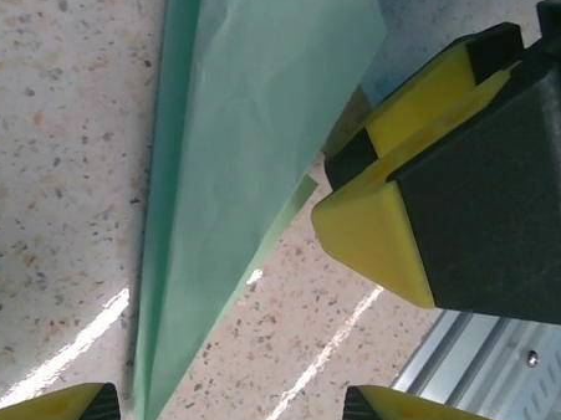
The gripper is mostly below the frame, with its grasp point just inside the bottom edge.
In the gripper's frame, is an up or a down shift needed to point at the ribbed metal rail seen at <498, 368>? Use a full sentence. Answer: In gripper coordinates, the vertical direction toward the ribbed metal rail seen at <498, 368> is down.
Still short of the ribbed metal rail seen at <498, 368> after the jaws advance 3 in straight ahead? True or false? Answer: true
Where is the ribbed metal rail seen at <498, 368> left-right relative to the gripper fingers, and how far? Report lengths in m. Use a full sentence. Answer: The left/right gap between the gripper fingers and the ribbed metal rail seen at <498, 368> measures 0.147 m to the right.
